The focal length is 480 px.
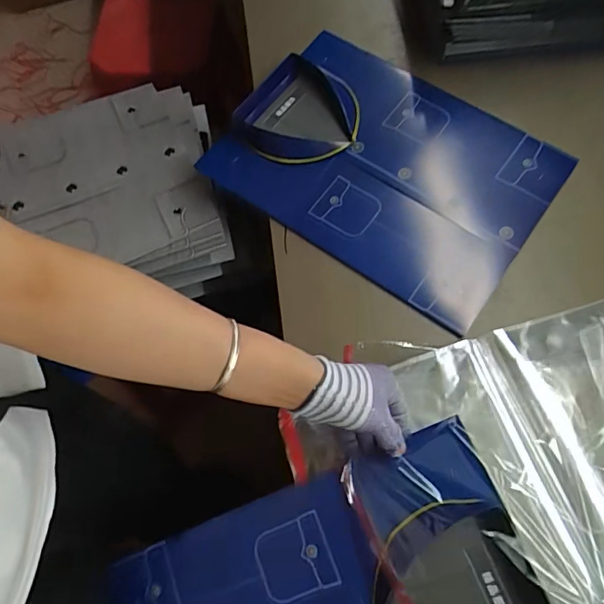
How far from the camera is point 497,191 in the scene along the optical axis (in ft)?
1.911

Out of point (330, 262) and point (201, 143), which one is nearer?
point (330, 262)

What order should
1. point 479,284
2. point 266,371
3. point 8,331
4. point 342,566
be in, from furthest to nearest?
point 479,284 > point 342,566 > point 266,371 > point 8,331

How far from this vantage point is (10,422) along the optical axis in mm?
361

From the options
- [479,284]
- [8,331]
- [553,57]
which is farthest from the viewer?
[553,57]

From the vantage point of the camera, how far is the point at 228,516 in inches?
18.57

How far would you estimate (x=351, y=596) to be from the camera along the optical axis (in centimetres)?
42.6

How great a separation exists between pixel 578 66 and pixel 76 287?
27.90 inches

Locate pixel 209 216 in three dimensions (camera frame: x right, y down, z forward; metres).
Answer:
(-0.121, -0.111, 0.625)

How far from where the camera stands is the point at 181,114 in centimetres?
68.9

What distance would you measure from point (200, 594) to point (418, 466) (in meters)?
0.246

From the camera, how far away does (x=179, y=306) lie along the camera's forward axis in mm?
354

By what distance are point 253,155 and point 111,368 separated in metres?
0.355

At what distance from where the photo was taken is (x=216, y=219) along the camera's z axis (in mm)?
625

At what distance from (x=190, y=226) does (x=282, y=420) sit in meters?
0.287

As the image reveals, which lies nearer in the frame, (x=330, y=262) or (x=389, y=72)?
(x=330, y=262)

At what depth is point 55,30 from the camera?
160.3 cm

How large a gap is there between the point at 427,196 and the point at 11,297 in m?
0.454

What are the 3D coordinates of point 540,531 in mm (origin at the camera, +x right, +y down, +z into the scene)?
(194, 187, 392)

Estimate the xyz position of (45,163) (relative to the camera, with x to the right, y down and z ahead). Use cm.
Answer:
(-35.2, -19.0, 66.2)

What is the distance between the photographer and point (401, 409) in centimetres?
45.3

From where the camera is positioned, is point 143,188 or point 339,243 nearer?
point 339,243

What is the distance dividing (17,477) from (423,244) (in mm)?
448
